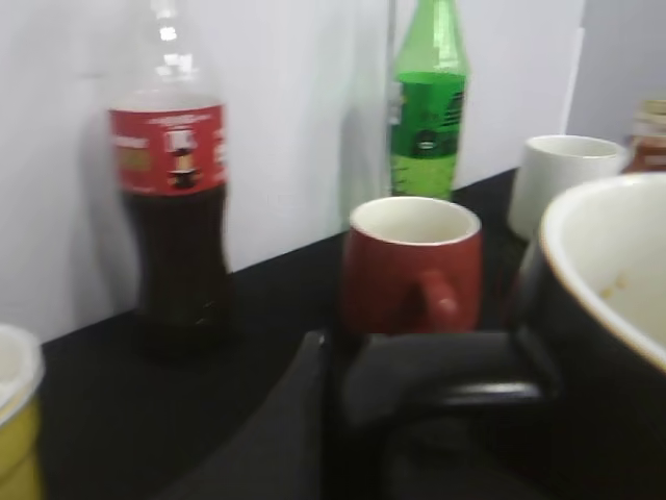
**Question:** How far does the surface at (99, 255) lie from the point of view of this shot?
**Answer:** I'd say 34.5 centimeters.

**Question:** How far apart, point to point, are the surface at (349, 315) and the surface at (607, 92)?
**Answer:** It comes to 62.8 centimeters.

**Question:** Range to the red mug?
**Answer:** Estimated at 28.8 centimeters.

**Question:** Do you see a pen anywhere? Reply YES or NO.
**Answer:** NO

